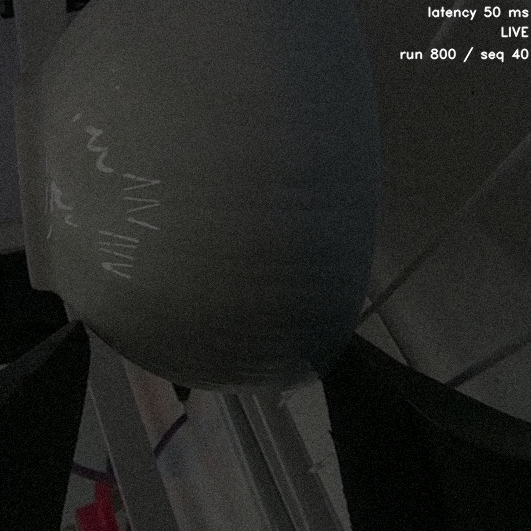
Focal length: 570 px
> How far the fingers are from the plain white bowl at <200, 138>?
About 6.0 cm.
